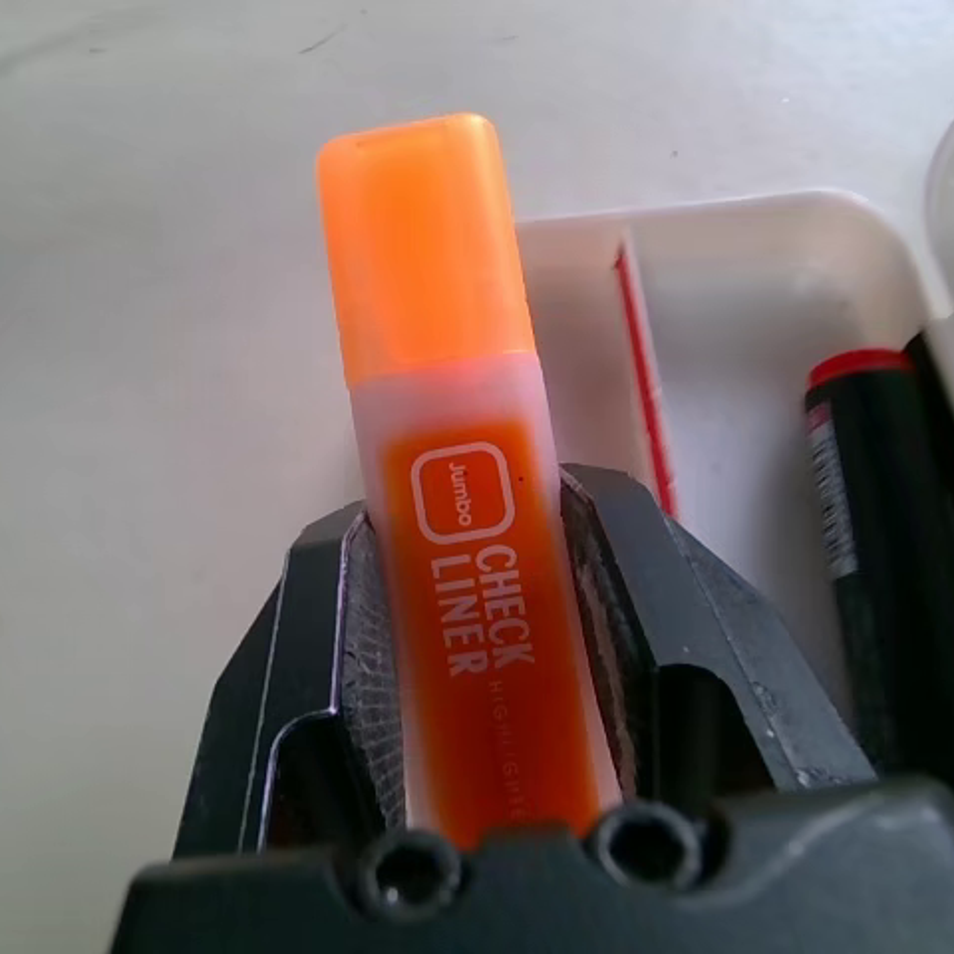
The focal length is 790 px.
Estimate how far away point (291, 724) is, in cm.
6.4
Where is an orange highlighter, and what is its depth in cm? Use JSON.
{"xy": [501, 724], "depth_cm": 9.0}
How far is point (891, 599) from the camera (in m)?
0.119
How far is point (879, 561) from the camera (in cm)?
12.2
